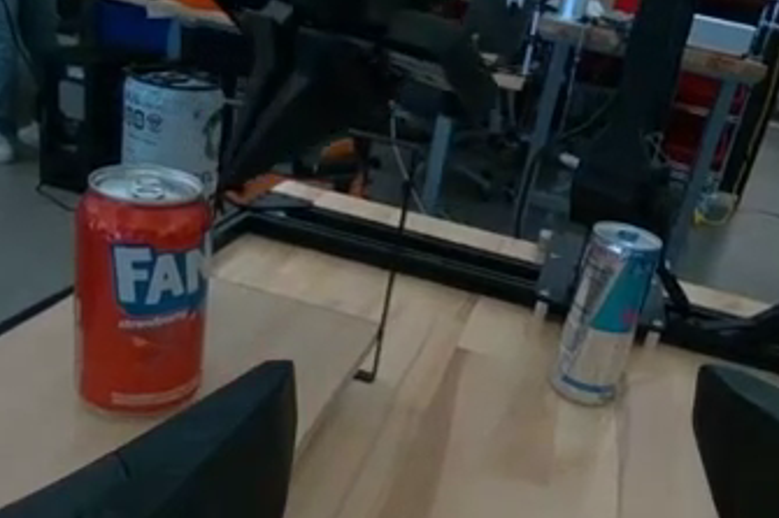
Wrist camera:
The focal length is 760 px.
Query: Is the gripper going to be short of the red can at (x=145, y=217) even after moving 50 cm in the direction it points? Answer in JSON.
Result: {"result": false}
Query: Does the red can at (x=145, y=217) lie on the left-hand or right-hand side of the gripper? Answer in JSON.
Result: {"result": "left"}
